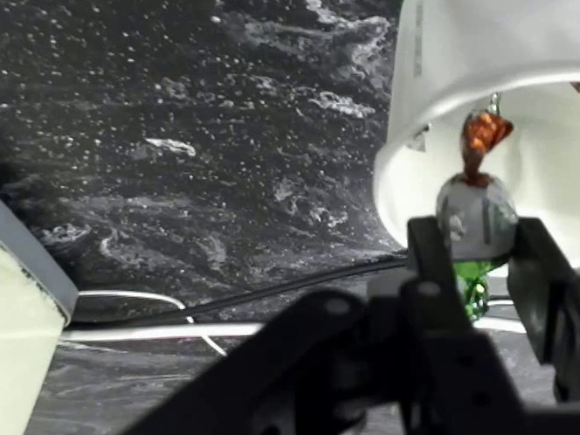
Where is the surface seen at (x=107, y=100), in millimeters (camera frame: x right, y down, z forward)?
(-83, -55, 305)

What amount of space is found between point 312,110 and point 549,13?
0.151 metres

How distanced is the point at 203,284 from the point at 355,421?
1.053 feet

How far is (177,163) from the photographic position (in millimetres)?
337

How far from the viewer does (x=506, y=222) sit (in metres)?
0.160

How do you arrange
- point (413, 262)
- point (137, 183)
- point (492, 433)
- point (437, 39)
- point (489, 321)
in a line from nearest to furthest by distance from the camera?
point (492, 433) → point (413, 262) → point (437, 39) → point (137, 183) → point (489, 321)

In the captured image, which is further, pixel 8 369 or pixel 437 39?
pixel 8 369

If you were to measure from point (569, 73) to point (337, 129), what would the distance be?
17.2cm

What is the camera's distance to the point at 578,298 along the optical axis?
0.119m

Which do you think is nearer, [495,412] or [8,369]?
[495,412]

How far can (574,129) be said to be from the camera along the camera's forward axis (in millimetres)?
208

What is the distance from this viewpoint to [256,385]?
100mm

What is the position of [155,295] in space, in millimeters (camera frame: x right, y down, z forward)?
(-87, 51, 436)

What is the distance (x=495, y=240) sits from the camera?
0.527 ft

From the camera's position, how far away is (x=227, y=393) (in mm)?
99

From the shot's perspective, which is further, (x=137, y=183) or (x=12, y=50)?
(x=137, y=183)

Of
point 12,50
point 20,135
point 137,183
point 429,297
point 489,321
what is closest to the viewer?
point 429,297

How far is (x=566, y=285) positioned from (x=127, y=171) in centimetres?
26.3

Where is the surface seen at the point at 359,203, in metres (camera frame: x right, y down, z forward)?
(0.039, -0.008, 0.356)

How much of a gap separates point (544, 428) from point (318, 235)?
296 mm

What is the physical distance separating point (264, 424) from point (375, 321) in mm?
36

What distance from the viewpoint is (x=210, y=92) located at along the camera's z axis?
296 mm

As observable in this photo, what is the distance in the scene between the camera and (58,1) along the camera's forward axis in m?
0.262
